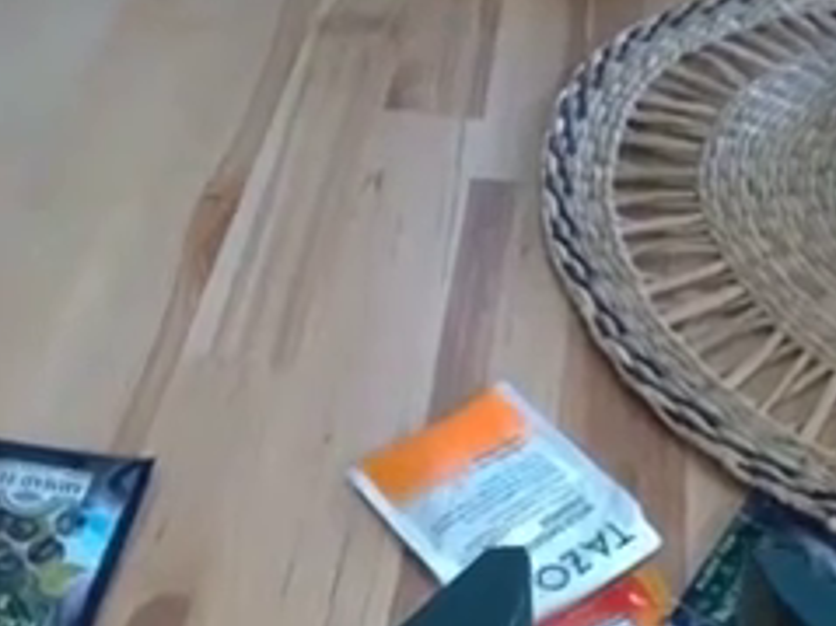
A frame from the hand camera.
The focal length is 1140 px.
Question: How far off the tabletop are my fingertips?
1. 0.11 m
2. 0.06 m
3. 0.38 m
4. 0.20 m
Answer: 4

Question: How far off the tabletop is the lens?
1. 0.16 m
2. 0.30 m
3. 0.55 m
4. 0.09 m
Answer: 2

